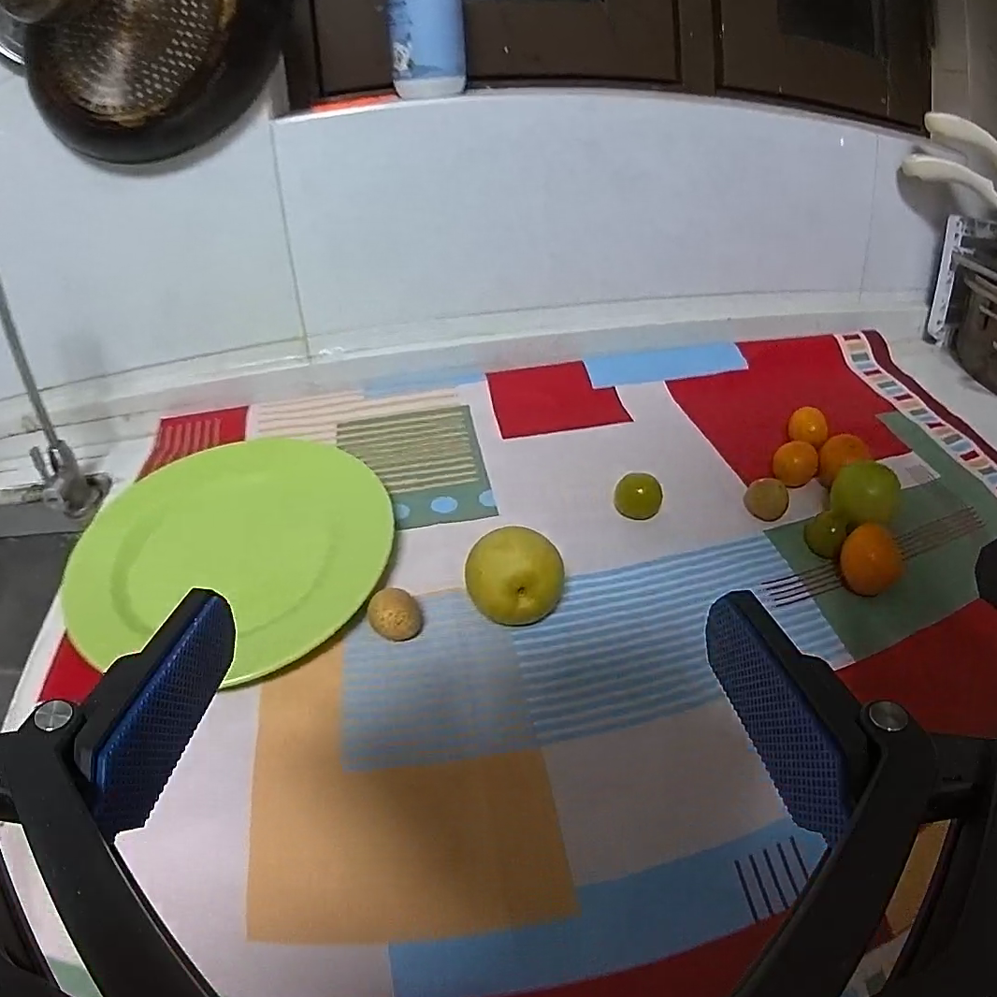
Suppose the small tan fruit @ (x=396, y=615) stays put and the tap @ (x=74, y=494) gets nudged away from it. Seen from the camera, does the tap slide right or left?
Left.

If the camera rolled a full turn around its lens axis, which side of the image would the lime-green plate @ (x=281, y=527) be on, right or left?
Left.

If you cut the photo in half but wanted to keep the tap, which half would you throw away, right or left?
Right.

Which half of the frame is the better place to drop a tool that must not touch the lime-green plate @ (x=281, y=527), left or right?
Right.

